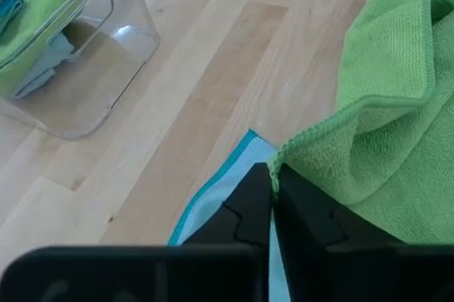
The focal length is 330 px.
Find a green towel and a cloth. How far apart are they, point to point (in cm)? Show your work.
Green towel: pixel (434, 153), depth ≈ 21.7 cm
Cloth: pixel (57, 53), depth ≈ 35.0 cm
Gap across the image ≈ 33.9 cm
Depth gap = 35.0 − 21.7 = 13.3 cm
Total distance = √(gap across the image² + depth gap²) = √(33.9² + 13.3²) = 36.4 cm
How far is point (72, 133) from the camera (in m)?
0.309
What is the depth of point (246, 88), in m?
0.294
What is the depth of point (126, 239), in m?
0.242
